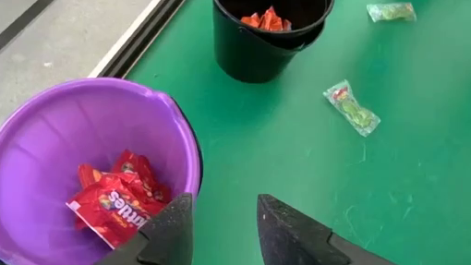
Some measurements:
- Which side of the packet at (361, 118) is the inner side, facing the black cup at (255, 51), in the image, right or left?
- left
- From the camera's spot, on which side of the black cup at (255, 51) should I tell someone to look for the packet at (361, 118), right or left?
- right
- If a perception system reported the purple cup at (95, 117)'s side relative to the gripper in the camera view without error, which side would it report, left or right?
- left
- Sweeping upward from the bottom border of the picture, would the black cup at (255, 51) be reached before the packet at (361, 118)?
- no
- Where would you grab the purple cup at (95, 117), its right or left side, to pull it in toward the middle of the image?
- right
